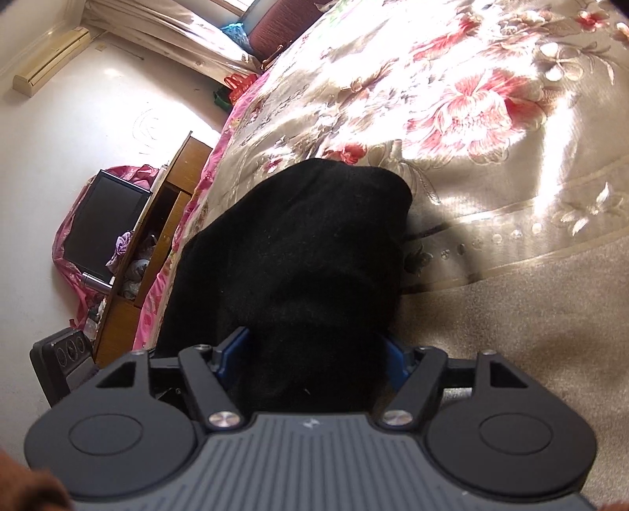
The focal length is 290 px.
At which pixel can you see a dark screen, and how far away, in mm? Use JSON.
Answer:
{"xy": [104, 224], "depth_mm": 1369}

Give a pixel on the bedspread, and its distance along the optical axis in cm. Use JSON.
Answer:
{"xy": [491, 118], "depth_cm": 13.9}

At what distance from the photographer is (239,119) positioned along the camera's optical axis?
1.00 meters

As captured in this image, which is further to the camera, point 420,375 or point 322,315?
point 322,315

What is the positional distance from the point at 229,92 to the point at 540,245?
2.63 meters

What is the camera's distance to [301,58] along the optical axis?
2.126 feet

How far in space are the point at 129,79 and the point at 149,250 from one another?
1.63 m

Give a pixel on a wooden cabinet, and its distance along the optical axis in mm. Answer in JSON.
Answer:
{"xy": [157, 236], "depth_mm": 1353}

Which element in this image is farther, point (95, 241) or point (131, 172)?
point (131, 172)

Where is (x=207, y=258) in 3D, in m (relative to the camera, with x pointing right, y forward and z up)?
(-0.069, 0.186, 0.007)

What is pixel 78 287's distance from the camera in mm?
1211

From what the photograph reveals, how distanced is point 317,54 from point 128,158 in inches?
66.95

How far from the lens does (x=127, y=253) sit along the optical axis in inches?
46.89

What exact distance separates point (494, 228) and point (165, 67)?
2.81 meters

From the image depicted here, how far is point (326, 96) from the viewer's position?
1.213 feet

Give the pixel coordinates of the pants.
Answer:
(299,252)

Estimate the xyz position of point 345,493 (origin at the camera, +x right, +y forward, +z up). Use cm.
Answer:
(0.5, 3.7, -3.6)

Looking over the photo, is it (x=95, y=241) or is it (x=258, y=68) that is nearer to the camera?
(x=95, y=241)

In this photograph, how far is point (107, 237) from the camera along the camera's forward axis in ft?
4.47

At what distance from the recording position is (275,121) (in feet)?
1.65

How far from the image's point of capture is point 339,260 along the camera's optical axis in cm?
12.2
